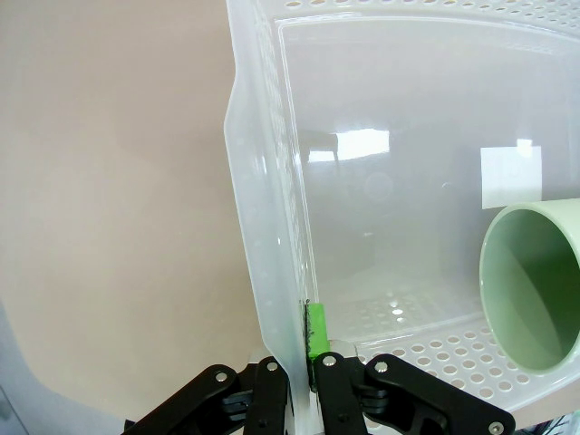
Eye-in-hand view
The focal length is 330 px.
the spot at <469, 257> vs the spot at <429, 71> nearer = the spot at <429, 71>
deeper object, the spot at <39, 90> vs the spot at <486, 236> = the spot at <39, 90>
nearer to lens (the spot at <449, 90> / the spot at <411, 285>) = the spot at <449, 90>
lens-to-spot at <544, 196> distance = 19.9cm
